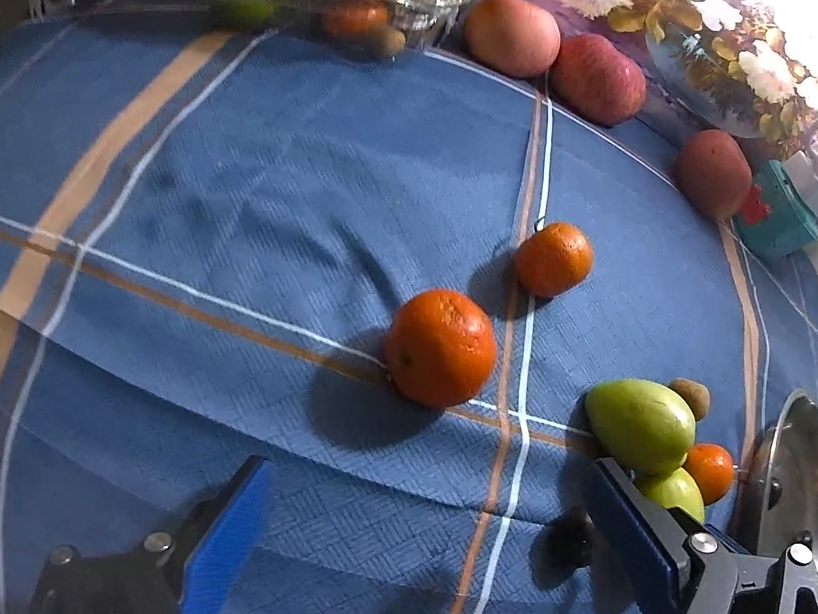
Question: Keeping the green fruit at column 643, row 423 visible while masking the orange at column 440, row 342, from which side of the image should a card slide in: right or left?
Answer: Left.

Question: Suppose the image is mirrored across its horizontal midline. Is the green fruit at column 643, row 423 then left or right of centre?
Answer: Right.

